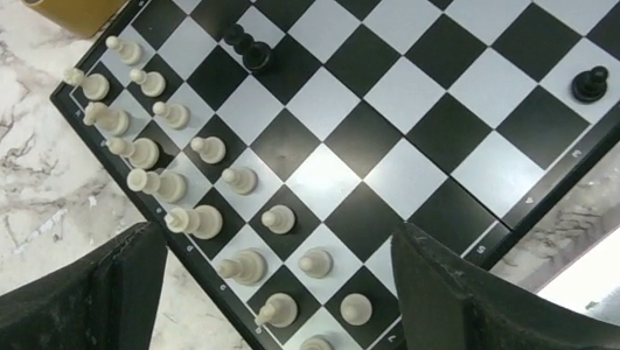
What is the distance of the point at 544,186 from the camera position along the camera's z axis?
25.0 cm

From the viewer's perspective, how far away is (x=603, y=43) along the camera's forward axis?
0.826ft

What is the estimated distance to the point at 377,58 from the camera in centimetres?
28.3

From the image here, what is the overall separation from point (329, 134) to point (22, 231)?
0.239 metres

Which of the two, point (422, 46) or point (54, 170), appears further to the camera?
point (54, 170)

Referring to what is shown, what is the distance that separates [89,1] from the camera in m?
0.336

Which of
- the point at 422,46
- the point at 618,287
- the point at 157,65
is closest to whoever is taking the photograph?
the point at 618,287

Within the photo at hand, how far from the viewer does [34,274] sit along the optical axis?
349 millimetres

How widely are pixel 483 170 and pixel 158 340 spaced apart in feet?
0.718

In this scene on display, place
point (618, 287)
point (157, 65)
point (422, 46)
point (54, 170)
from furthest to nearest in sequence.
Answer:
point (54, 170)
point (157, 65)
point (422, 46)
point (618, 287)

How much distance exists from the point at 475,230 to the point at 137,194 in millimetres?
201

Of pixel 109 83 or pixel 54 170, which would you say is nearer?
pixel 109 83

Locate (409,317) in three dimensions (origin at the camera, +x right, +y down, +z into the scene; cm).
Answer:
(2.4, 3.5, 12.4)

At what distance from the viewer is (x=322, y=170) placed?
0.927ft

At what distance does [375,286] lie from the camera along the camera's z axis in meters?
0.266

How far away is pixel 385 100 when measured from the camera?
0.278 metres

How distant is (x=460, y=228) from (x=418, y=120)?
60mm

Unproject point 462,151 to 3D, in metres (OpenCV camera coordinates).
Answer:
(0.079, -0.012, 0.263)

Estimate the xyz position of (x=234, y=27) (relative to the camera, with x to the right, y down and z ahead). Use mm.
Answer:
(-45, -87, 295)

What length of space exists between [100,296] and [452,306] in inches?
2.60

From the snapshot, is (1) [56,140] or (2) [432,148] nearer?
(2) [432,148]

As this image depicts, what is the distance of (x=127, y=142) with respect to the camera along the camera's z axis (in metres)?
0.312

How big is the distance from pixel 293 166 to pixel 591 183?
15.4 centimetres
